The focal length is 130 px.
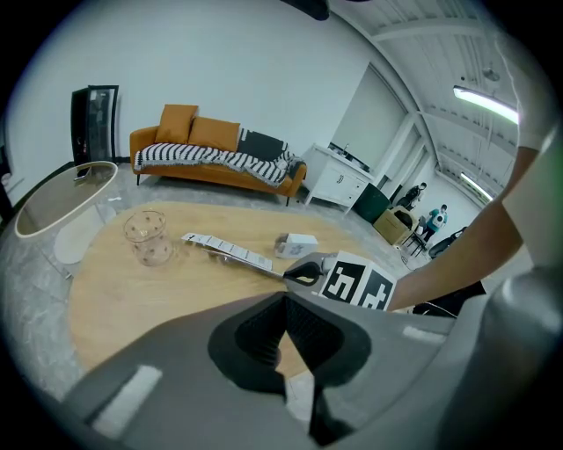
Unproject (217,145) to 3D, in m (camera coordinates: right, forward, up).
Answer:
(-0.709, 1.208, 0.884)

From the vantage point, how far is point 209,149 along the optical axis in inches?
43.92

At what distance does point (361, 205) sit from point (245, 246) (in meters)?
2.830

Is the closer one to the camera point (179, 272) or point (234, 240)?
point (179, 272)

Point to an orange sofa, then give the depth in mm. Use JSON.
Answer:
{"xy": [211, 172], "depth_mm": 1053}

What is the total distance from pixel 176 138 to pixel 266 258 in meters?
1.566

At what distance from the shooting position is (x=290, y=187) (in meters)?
1.406

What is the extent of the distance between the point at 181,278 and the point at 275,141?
1816 mm

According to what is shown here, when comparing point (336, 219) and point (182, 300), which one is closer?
point (182, 300)

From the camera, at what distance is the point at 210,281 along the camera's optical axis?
0.250m

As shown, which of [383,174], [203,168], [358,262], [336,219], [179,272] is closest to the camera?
[358,262]

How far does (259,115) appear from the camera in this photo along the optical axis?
4.362 ft

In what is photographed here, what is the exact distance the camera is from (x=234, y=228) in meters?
0.394

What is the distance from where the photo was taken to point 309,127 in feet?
5.174

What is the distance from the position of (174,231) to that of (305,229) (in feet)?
1.488

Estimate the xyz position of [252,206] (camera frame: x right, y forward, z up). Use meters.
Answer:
(-0.326, 1.374, 0.227)

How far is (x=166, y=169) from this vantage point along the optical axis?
0.885 metres

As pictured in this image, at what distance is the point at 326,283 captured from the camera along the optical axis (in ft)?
0.550
